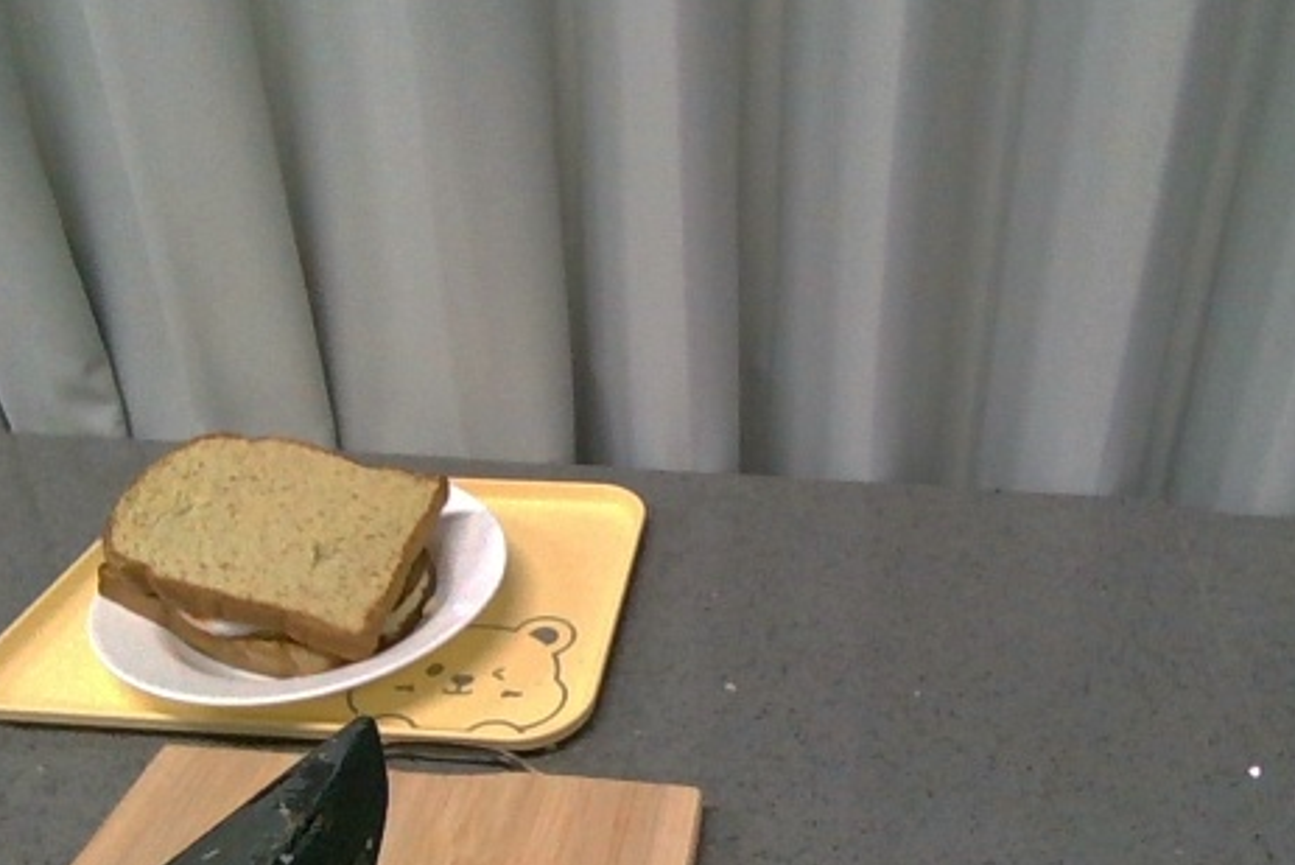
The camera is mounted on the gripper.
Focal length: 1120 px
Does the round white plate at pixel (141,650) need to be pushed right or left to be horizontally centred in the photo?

right

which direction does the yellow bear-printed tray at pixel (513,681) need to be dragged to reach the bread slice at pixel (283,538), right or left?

left

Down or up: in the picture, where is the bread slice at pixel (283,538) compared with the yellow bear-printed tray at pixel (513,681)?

up

